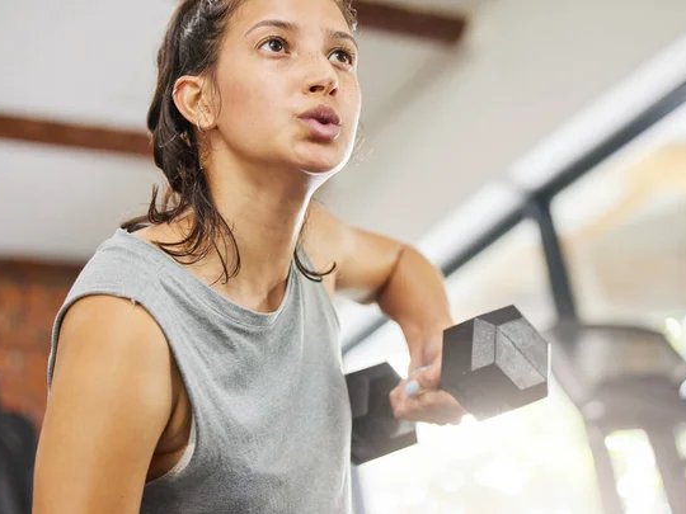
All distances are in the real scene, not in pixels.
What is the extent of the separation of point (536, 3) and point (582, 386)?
1.39m

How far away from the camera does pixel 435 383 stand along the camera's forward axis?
1.09 meters

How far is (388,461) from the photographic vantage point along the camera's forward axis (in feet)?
12.5

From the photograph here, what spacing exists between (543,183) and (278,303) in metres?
2.00

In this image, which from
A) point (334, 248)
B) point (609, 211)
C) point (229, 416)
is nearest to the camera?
point (229, 416)

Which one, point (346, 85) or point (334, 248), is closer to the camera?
point (346, 85)

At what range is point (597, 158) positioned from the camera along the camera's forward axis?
9.00 feet

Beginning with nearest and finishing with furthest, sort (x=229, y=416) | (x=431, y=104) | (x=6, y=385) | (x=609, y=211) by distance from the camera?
(x=229, y=416) < (x=609, y=211) < (x=431, y=104) < (x=6, y=385)

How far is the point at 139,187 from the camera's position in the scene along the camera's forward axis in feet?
13.3

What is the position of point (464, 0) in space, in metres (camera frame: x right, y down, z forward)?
(0.43, -0.91, 3.16)

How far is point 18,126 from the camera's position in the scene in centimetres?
347

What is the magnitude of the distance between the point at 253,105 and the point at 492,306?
239 cm

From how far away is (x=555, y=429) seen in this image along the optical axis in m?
2.78

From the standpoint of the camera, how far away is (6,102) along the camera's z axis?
3385 millimetres

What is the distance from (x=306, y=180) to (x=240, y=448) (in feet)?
1.02

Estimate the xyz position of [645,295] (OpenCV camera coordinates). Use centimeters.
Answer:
(88, 11, 257)

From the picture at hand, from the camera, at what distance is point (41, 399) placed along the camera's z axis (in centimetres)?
442

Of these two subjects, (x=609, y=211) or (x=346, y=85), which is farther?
(x=609, y=211)

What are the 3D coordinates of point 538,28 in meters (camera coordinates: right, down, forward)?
(0.62, -0.73, 2.83)

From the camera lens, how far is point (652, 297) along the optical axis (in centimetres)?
254

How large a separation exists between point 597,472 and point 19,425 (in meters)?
2.02

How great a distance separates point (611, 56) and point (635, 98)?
135 millimetres

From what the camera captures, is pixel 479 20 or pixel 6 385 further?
pixel 6 385
